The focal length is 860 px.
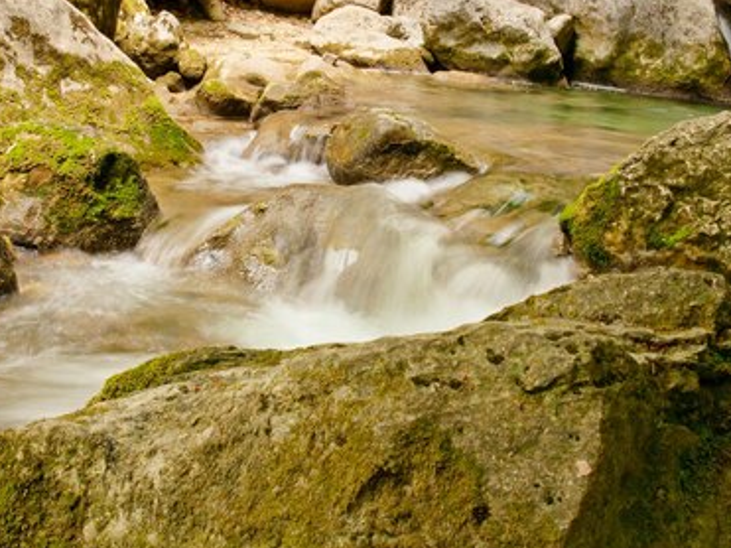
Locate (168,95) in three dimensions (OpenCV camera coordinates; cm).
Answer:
(-272, -246, 1167)

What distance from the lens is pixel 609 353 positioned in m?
2.55

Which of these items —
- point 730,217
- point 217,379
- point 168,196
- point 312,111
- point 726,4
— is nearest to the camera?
point 217,379

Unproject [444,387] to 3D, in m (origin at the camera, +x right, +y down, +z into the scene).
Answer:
(0.23, 0.33, 2.53)

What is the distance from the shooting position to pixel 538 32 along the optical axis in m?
15.2

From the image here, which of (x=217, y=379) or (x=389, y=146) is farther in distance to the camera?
(x=389, y=146)

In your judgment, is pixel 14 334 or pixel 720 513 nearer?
pixel 720 513

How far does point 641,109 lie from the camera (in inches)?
553

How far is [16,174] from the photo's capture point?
22.6ft

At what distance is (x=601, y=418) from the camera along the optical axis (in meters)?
2.41

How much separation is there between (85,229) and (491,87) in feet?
30.2

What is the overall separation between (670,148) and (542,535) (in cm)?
402

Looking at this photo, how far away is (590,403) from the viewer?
2.43 meters

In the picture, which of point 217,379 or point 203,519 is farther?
point 217,379

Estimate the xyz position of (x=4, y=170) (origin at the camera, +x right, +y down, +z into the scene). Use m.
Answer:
(-2.95, -0.85, 6.91)

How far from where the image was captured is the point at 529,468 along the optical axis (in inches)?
93.4

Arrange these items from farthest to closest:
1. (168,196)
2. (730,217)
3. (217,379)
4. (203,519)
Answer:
(168,196), (730,217), (217,379), (203,519)

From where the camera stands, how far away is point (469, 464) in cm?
240

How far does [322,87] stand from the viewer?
11.3m

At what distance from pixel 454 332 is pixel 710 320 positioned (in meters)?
1.06

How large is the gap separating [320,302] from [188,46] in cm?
785

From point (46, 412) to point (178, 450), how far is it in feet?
8.27

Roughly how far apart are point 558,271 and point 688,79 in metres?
10.8
